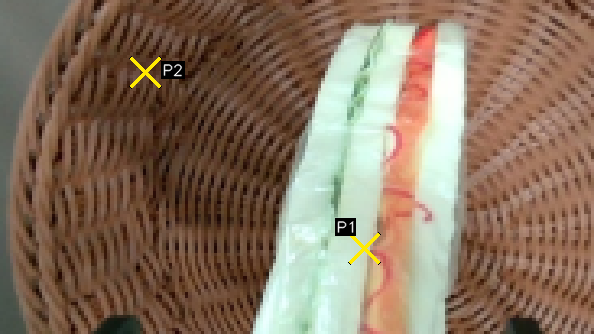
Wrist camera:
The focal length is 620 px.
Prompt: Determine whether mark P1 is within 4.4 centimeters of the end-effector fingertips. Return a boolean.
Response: true

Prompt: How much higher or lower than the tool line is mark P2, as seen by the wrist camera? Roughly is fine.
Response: up: 6 centimeters

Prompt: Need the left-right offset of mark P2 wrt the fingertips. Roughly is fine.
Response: left: 8 centimeters

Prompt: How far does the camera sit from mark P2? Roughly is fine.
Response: 24 centimeters

